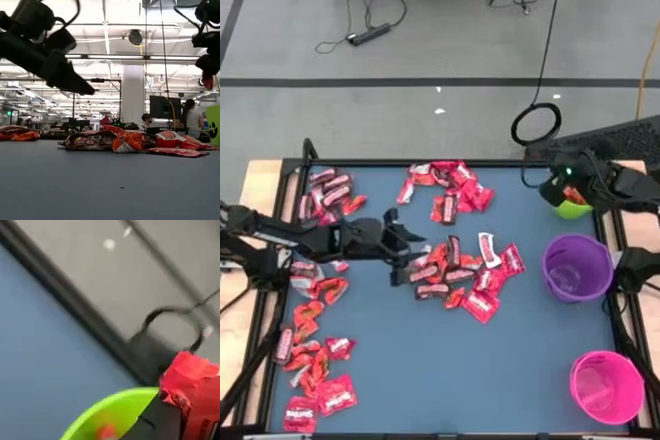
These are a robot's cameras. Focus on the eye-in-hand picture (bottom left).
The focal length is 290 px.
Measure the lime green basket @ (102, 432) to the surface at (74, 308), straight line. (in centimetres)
Approximately 13.6 centimetres.
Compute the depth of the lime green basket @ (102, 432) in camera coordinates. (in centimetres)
Maybe 24.6 centimetres.
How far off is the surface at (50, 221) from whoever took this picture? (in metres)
1.442 metres or so.
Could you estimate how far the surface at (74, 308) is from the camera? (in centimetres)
The camera is 32.3 centimetres from the surface at (74, 308).
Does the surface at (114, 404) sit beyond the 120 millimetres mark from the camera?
Yes
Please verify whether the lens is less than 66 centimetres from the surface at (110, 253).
No
